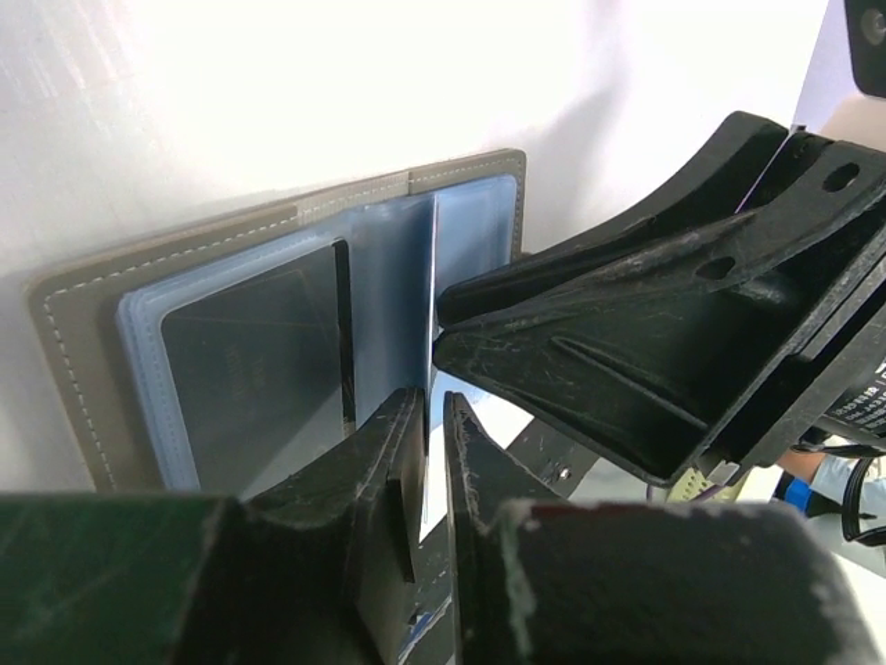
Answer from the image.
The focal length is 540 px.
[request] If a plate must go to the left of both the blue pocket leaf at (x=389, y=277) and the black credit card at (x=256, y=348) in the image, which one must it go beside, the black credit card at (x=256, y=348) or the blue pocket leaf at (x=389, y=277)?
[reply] The black credit card
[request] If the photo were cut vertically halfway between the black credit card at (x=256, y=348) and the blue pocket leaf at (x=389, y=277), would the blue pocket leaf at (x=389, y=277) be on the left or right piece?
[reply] Right
